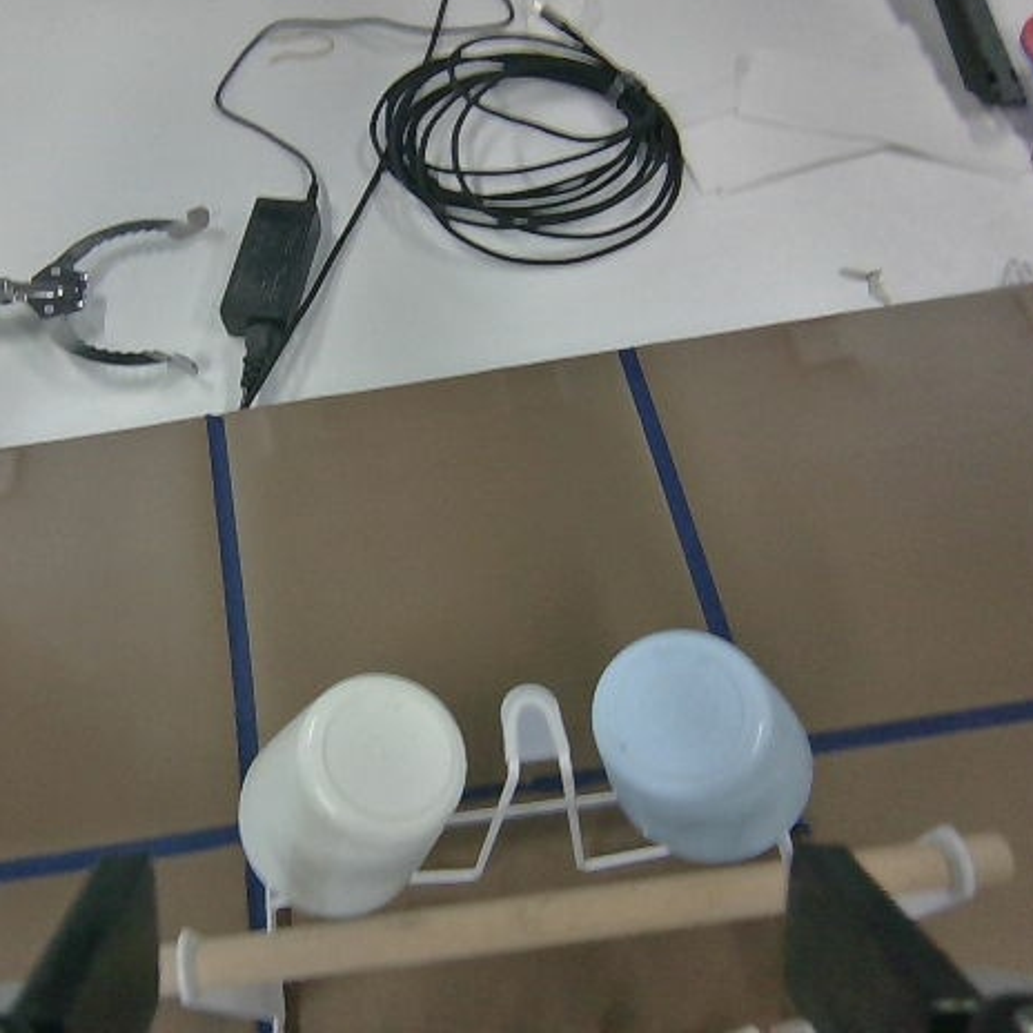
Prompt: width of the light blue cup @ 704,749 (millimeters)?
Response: The span of the light blue cup @ 704,749 from edge to edge is 90 mm.

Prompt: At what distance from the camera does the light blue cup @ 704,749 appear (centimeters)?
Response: The light blue cup @ 704,749 is at a depth of 37.4 cm.

